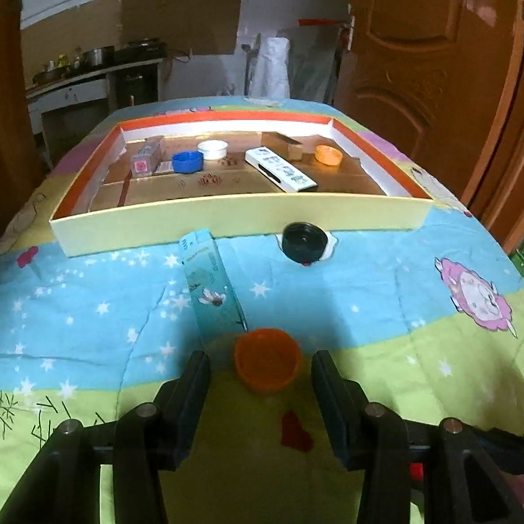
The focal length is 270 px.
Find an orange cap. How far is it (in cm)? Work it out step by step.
Position in the image: (266, 356)
Edges: (234, 360), (300, 360)
Apparent size = 300 − 234 = 66 px
Real size ≈ 2.9 cm
Distance = focal length × real size / apparent size = 270 × 2.9 / 66 = 11.9 cm
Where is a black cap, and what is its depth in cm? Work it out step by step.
Position in the image: (304, 242)
Edges: (282, 234), (323, 251)
Apparent size = √((323 − 282)² + (251 − 234)²) = 44 px
Real size ≈ 2.8 cm
Distance = focal length × real size / apparent size = 270 × 2.8 / 44 = 17.2 cm
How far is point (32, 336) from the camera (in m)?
0.12
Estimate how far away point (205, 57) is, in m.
1.44
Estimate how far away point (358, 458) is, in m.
0.06
